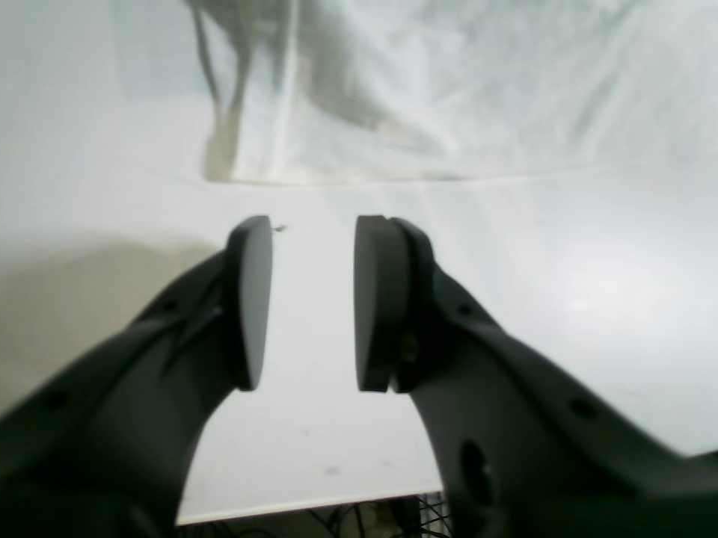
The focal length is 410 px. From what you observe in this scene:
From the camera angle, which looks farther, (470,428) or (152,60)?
(152,60)

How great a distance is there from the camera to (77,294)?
0.14 m

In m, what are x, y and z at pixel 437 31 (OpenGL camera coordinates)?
(0.032, 0.100, -0.176)

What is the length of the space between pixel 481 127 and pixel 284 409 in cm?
13.9

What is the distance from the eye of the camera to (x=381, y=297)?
85mm

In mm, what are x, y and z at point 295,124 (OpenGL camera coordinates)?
(-26, 58, -161)

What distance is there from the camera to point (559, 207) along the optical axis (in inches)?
7.06

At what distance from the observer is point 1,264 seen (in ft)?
0.46

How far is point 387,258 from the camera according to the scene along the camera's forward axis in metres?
0.09

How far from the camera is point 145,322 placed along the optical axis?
7.5 centimetres

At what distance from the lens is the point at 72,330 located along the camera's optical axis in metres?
0.14

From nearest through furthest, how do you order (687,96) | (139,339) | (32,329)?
(139,339) < (32,329) < (687,96)

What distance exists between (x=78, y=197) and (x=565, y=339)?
7.93 inches

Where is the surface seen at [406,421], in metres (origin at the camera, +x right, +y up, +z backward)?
(0.018, -0.060, -0.161)

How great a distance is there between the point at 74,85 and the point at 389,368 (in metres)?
0.16

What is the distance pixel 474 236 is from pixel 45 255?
0.549ft

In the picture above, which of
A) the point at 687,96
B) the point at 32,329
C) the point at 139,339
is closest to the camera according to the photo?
the point at 139,339

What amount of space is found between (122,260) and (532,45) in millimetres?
192

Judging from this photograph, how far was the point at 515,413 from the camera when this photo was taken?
6.6cm

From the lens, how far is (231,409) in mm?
149

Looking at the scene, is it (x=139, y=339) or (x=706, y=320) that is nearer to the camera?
(x=139, y=339)

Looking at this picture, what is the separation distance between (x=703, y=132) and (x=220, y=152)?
21.1cm

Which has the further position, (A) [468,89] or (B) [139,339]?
(A) [468,89]
